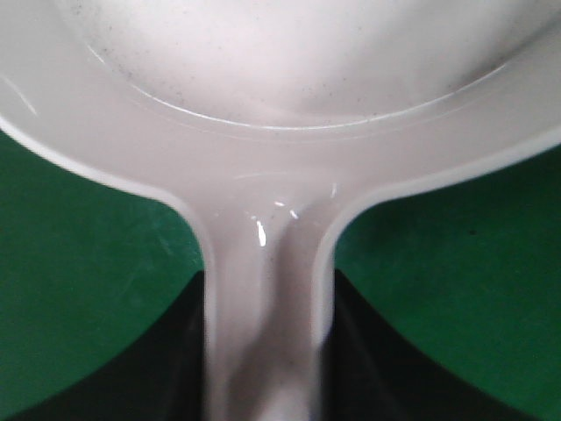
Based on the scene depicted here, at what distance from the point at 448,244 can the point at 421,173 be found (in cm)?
7.8

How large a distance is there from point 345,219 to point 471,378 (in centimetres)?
13.5

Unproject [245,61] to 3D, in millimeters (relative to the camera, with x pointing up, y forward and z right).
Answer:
(47, 157, -8)

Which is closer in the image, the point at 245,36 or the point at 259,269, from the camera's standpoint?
the point at 259,269

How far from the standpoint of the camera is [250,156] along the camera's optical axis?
140mm

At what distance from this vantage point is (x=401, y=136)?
0.131 meters

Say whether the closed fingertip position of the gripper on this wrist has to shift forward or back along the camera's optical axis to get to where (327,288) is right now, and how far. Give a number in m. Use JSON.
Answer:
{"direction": "back", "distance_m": 0.022}

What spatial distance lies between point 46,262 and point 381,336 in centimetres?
20.4

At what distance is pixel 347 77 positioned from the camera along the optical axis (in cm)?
15.1

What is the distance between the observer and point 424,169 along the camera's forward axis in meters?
0.110

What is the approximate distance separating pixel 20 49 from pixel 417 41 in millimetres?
128

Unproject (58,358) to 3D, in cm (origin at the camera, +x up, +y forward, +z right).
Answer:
(-9.6, 24.9, -12.0)

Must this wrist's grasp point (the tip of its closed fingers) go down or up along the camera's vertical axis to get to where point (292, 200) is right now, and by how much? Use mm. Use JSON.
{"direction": "up", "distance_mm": 28}

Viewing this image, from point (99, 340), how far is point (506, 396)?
0.201 m

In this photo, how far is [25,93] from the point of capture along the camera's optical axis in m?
0.125

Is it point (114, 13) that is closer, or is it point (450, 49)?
point (450, 49)

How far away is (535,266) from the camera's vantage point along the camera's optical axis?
17.0 centimetres

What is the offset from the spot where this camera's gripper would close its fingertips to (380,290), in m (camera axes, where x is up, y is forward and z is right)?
(-0.014, 0.068, 0.048)

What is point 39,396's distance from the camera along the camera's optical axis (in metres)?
0.263

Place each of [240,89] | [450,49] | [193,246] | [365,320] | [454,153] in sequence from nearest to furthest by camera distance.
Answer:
[365,320]
[454,153]
[450,49]
[240,89]
[193,246]

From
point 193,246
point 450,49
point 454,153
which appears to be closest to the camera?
point 454,153

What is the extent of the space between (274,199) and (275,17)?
0.074 m

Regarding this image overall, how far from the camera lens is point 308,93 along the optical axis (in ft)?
0.508

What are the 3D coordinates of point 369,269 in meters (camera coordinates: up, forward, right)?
(-0.034, 0.187, 0.043)

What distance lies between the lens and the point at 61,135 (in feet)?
0.391

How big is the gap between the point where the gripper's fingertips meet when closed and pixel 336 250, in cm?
7.4
